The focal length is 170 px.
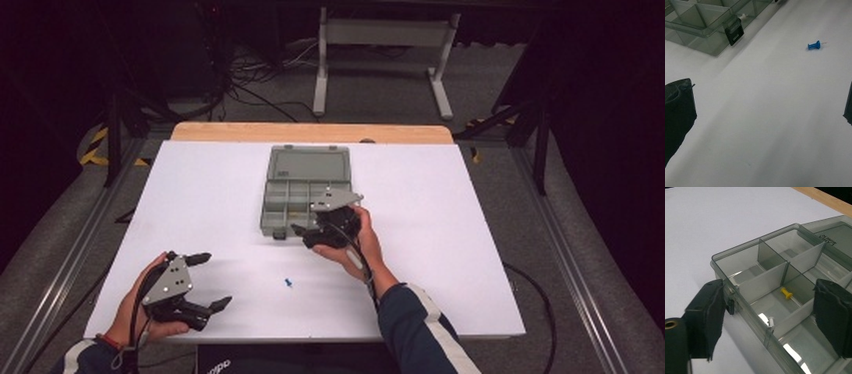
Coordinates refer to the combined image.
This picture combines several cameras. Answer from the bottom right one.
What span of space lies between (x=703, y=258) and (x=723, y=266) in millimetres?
57

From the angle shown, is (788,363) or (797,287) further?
(797,287)

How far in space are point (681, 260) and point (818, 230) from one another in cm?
21.6

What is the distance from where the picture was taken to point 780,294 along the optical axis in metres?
0.202

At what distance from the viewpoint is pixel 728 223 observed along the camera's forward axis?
0.294 meters

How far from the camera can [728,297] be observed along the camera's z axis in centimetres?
15.9

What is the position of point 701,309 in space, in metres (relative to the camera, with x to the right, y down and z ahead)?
(-0.023, 0.012, 0.068)

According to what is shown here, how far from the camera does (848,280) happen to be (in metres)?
0.187

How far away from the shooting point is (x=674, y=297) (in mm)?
189

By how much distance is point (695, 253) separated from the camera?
239 mm

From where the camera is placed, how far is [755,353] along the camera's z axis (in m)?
0.157

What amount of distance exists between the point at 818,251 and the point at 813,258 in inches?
0.42

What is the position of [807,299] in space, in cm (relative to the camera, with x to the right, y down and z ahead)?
(5.1, 2.0, 17.9)

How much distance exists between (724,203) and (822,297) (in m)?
0.314

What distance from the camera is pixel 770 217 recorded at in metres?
0.316

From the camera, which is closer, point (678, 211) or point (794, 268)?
point (794, 268)

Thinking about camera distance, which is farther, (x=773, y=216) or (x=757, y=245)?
(x=773, y=216)
